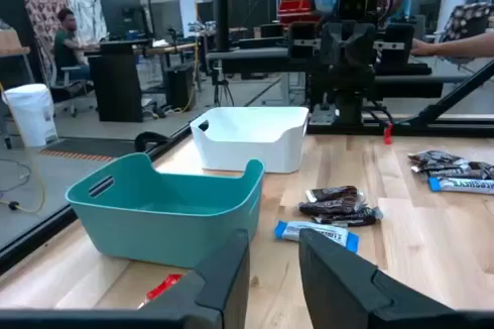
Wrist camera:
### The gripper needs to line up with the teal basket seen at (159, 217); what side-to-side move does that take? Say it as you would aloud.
Left: eighty-nine millimetres

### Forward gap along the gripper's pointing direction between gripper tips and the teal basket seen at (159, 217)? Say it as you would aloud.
One hundred seventy-four millimetres

